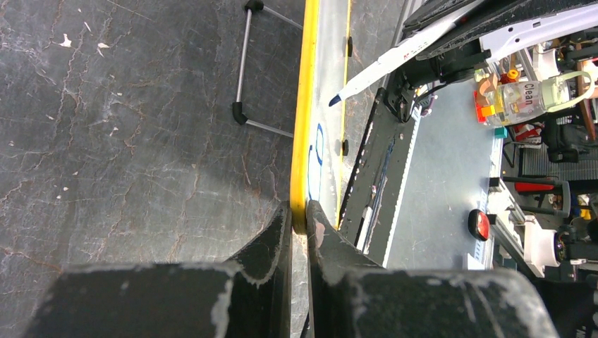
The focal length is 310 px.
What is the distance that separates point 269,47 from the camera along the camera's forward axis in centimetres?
37.8

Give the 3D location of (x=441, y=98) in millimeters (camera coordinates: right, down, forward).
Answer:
(314, -162, 691)

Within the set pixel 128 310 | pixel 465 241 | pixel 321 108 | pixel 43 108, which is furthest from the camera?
pixel 465 241

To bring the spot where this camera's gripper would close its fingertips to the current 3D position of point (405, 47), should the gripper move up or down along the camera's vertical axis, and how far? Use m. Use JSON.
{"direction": "up", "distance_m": 0.081}

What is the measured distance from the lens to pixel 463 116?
76.4 centimetres

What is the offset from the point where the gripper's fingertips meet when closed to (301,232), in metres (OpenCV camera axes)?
(0.001, 0.002, -0.047)

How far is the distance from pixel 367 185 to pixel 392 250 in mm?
123

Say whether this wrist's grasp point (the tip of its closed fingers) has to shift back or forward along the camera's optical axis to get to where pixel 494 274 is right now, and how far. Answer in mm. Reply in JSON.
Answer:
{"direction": "back", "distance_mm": 114}

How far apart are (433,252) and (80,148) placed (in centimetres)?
58.8

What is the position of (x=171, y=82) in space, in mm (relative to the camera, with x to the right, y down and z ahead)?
(-129, -86, 294)

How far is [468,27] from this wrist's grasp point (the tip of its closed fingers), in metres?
0.124

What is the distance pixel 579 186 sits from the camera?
3243 mm

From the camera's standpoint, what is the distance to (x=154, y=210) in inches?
10.80

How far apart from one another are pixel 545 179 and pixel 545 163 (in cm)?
23.4

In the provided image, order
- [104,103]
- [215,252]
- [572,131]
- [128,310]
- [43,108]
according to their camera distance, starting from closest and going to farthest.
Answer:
[128,310]
[43,108]
[104,103]
[215,252]
[572,131]

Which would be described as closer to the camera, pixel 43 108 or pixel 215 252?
pixel 43 108

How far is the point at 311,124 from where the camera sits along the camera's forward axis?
0.137 meters

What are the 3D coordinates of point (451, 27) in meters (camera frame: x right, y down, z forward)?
(0.077, -0.075, 0.157)

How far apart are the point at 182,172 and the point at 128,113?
2.76 inches

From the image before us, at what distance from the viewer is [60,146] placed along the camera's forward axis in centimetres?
23.4

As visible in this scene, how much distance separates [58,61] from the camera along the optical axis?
23.8 cm

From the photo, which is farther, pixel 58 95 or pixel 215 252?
pixel 215 252

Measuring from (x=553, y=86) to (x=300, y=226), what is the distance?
95.2 centimetres

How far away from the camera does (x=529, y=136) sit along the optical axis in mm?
3772

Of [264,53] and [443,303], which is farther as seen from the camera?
[264,53]

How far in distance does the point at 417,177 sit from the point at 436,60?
21.4 cm

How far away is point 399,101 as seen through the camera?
55.1 centimetres
